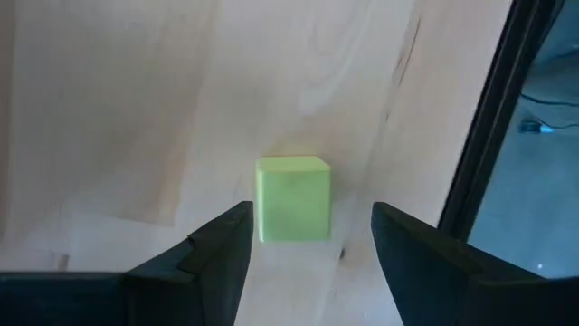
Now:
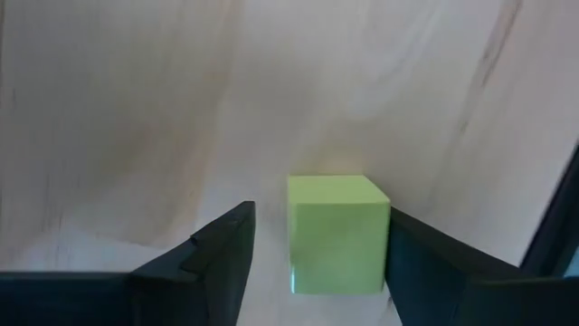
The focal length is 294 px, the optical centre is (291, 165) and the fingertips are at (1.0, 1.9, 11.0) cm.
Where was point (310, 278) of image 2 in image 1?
[275, 230]
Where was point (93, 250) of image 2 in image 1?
[91, 229]
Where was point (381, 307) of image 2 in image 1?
[332, 254]
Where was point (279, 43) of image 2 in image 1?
[242, 56]
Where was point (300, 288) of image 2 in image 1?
[267, 238]
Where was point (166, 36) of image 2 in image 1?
[151, 51]
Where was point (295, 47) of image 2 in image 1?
[255, 59]
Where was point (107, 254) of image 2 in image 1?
[103, 231]
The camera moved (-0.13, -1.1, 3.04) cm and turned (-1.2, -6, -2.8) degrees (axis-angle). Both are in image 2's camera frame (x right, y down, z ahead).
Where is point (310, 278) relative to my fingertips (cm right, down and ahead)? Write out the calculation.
Same point in image 1: (275, 230)
Lens distortion: small
Corrected for the turn = (275, 230) rotated by (1.2, 6, 2.8) degrees = (303, 223)
Disparity in y = 223 − 278 = -55 px
Pixels from centre = 223 − 165 = 58 px
Depth = (focal length × move down − pixels from centre × move ahead) / disparity = (294 × (-1.1) − 58 × 3.04) / (-55) = (-323.4 − 176.32) / (-55) = -499.72 / (-55) = 9.1 cm
Right of the camera = (x − centre x) × depth / focal length = (310 − 291) × 9.1 / 294 = 0.6 cm
Down from the camera = (y − centre y) × depth / focal length = (278 − 165) × 9.1 / 294 = 3.5 cm
Offset = (right, down, depth) − fingertips = (0.6, 3.5, 9.1) − (1.0, 1.9, 11.0) = (-0.4, 1.6, -1.9) cm
Would the fingertips close on that exact spot? yes
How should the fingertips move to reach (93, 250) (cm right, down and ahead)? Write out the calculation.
Same point in image 1: (91, 229)
Lens distortion: small
Corrected for the turn = (91, 229) rotated by (1.2, 6, 2.8) degrees = (131, 210)
Disparity in y = 210 − 250 = -40 px
Pixels from centre = 210 − 165 = 45 px
Depth = (focal length × move down − pixels from centre × move ahead) / disparity = (294 × (-1.1) − 45 × 3.04) / (-40) = (-323.4 − 136.8) / (-40) = -460.2 / (-40) = 11.5 cm
Right of the camera = (x − centre x) × depth / focal length = (93 − 291) × 11.5 / 294 = -7.7 cm
Down from the camera = (y − centre y) × depth / focal length = (250 − 165) × 11.5 / 294 = 3.3 cm
Offset = (right, down, depth) − fingertips = (-7.7, 3.3, 11.5) − (1.0, 1.9, 11.0) = (-8.7, 1.4, 0.5) cm
Would the fingertips close on that exact spot? no
